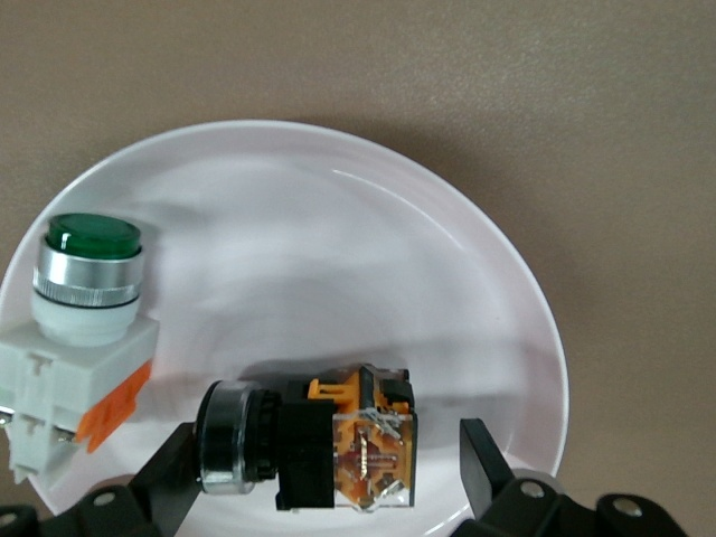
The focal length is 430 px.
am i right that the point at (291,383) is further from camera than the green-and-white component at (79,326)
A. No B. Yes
B.
